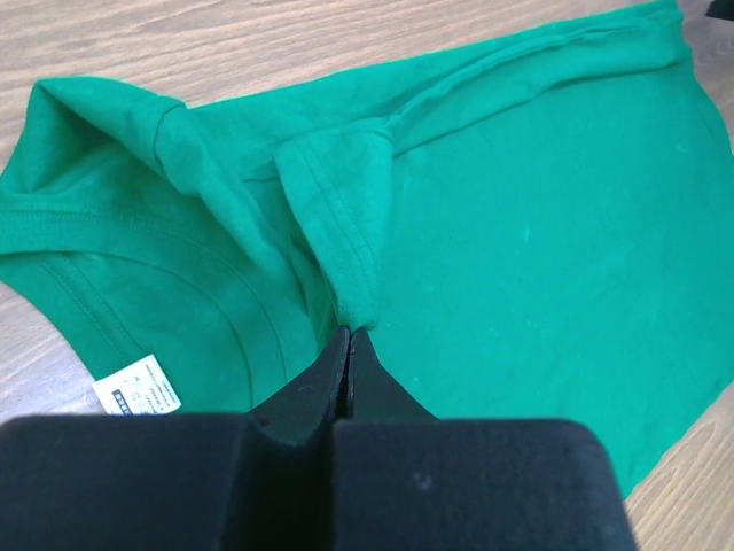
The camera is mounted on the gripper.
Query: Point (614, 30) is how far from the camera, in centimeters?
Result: 43.0 cm
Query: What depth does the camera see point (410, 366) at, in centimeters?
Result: 28.7 cm
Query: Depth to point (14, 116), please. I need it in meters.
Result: 0.229 m
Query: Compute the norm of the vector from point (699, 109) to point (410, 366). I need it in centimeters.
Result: 43.7 cm
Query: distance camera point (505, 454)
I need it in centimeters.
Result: 3.2 cm
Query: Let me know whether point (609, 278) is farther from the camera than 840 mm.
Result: no
